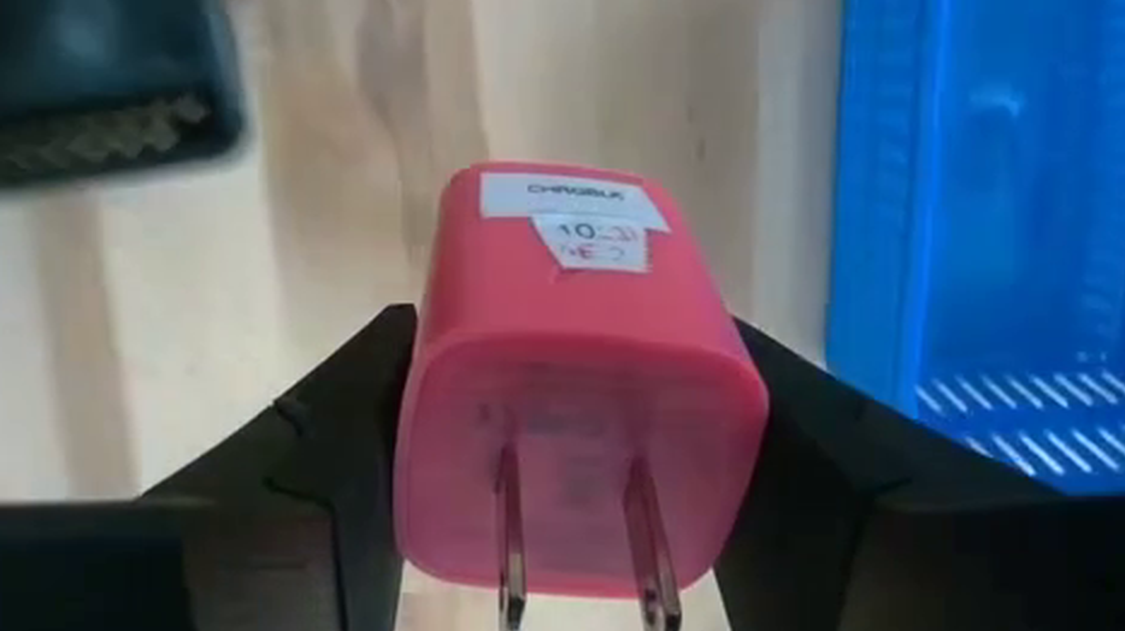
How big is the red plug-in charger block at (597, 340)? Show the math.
Physical size ≈ 4.9 cm
Edge pixels: (550, 591), (629, 177)
Size in pixels = √((629 - 550)² + (591 - 177)²) = 421 px
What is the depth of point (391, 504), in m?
0.08
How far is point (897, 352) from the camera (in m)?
0.18
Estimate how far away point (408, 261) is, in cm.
21.7
